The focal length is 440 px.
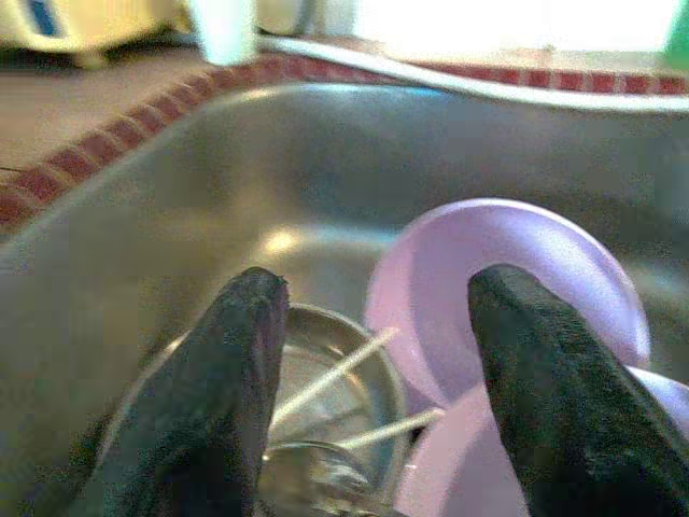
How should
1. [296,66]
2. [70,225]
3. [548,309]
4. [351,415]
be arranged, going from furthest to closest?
1. [296,66]
2. [351,415]
3. [70,225]
4. [548,309]

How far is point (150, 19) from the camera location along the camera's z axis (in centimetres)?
31.2

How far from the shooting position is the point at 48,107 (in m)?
0.25

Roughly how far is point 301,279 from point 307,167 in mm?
85

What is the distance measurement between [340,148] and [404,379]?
0.561ft

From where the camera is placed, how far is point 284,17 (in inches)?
13.94

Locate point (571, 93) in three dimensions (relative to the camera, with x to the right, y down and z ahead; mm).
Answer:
(140, -99, 265)

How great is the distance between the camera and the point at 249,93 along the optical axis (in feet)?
1.01

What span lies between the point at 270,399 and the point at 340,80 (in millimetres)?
275

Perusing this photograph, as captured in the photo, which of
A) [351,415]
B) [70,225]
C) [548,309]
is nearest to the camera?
[548,309]

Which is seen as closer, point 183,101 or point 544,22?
point 183,101

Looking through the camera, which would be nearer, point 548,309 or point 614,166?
point 548,309

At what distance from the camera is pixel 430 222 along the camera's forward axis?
245 mm

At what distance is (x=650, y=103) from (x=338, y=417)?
25.8cm

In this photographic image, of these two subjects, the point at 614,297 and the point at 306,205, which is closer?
the point at 614,297

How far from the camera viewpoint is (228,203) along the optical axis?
309 millimetres

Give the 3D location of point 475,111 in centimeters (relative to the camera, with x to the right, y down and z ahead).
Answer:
(8.7, -9.3, 28.4)

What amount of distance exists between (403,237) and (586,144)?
0.450 feet

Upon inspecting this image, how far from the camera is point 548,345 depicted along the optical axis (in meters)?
0.07

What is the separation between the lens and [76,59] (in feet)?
1.02

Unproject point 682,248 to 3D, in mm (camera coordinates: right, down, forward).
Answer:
(229, -3, 291)

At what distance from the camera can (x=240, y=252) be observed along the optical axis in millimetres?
324

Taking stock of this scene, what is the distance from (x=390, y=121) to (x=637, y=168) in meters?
0.16
